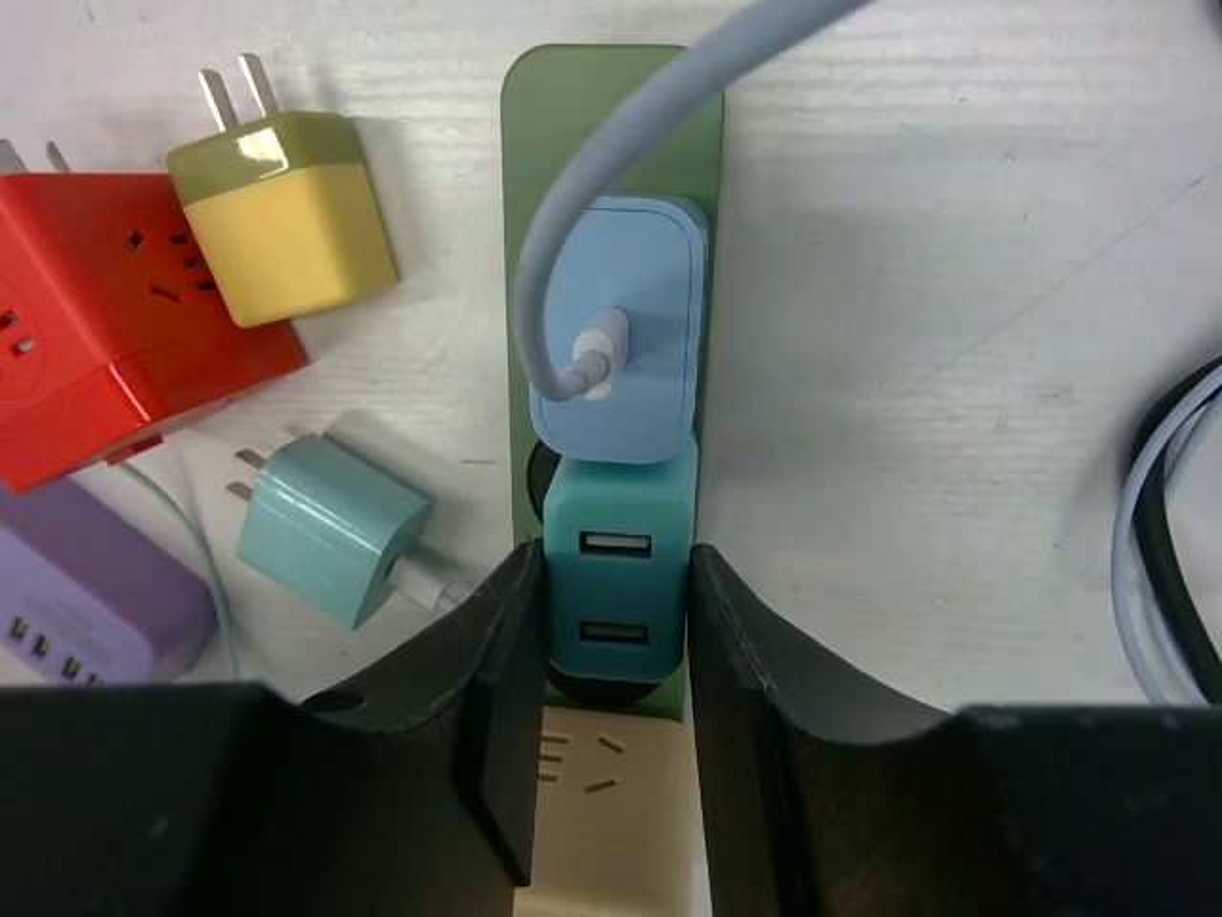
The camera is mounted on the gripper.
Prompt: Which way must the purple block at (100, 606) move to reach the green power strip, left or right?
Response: right

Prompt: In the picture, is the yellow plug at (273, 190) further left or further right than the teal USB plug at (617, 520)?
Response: left

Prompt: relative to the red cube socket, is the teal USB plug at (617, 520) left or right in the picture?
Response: right

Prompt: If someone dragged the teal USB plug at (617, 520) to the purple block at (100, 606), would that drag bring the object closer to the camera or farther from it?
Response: farther

